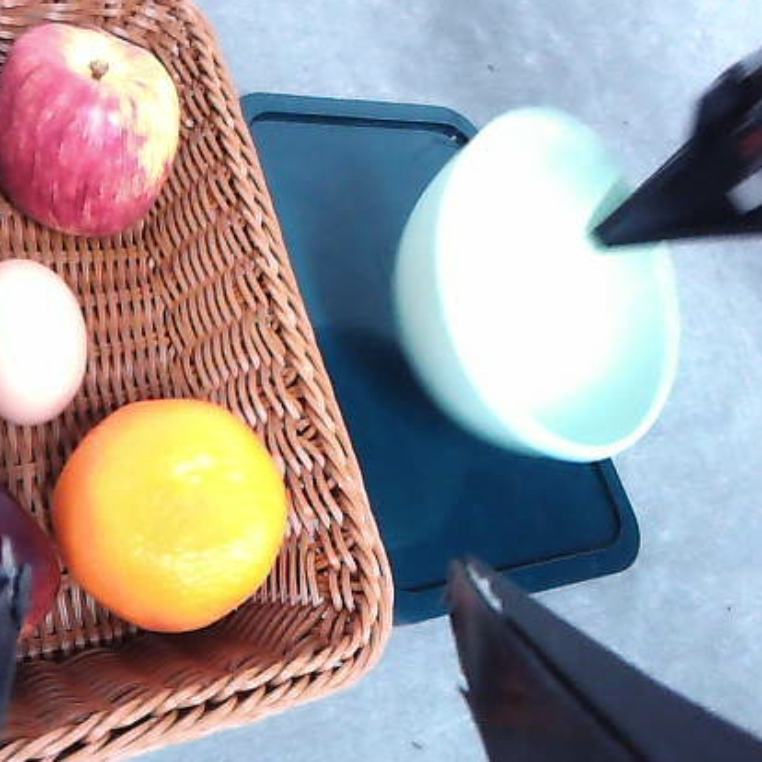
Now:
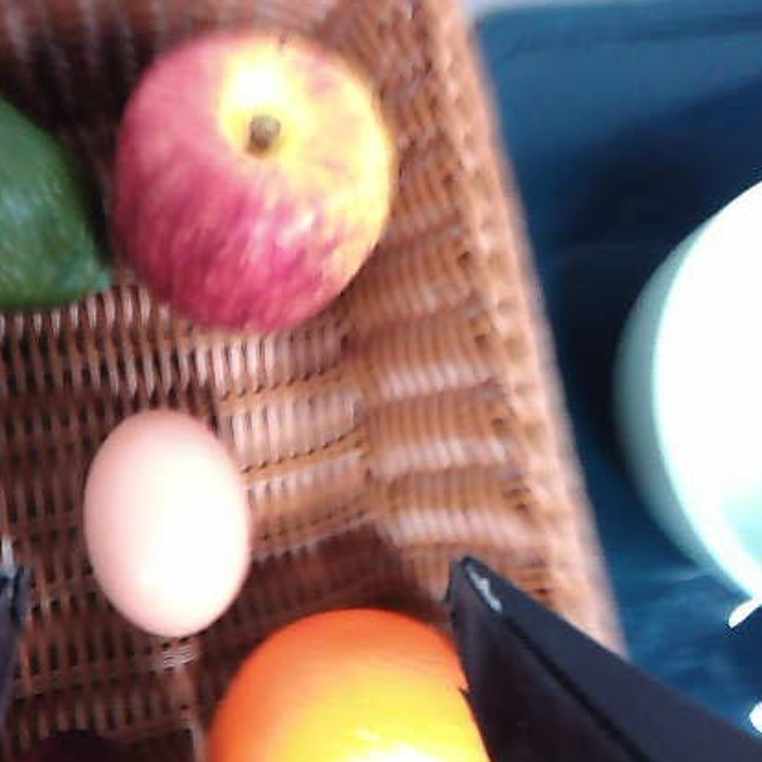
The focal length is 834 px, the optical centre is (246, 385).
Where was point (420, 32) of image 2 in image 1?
[196, 53]
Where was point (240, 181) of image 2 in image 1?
[83, 81]
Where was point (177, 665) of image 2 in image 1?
[27, 477]
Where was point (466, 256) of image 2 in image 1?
[233, 178]
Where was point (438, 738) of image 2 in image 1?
[228, 438]
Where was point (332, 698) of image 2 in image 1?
[152, 416]
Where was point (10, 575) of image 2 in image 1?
on the gripper
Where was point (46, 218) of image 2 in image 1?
out of view
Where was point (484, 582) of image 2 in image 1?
on the gripper
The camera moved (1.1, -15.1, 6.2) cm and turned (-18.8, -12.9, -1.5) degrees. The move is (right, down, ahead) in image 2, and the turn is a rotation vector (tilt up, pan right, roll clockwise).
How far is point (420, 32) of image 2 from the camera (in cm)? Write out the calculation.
In image 1: (196, 53)
Lens distortion: small
With the camera's turn undone = (196, 53) rotated by (18.8, 12.9, 1.5) degrees = (412, -336)
Parallax in y = -336 - 32 = -368 px
Pixels from centre = -336 - 385 = -721 px
Depth = (focal length · move down - pixels from centre · move ahead) / parallax = (834 · (-15.1) - (-721) · 6.2) / (-368) = (-12593.4 - (-4470.2)) / (-368) = -8123.2 / (-368) = 22.1 cm
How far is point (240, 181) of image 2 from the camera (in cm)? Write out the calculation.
In image 1: (83, 81)
Lens distortion: small
With the camera's turn undone = (83, 81) rotated by (18.8, 12.9, 1.5) degrees = (275, -279)
Parallax in y = -279 - 181 = -460 px
Pixels from centre = -279 - 385 = -664 px
Depth = (focal length · move down - pixels from centre · move ahead) / parallax = (834 · (-15.1) - (-664) · 6.2) / (-460) = (-12593.4 - (-4116.8)) / (-460) = -8476.6 / (-460) = 18.4 cm
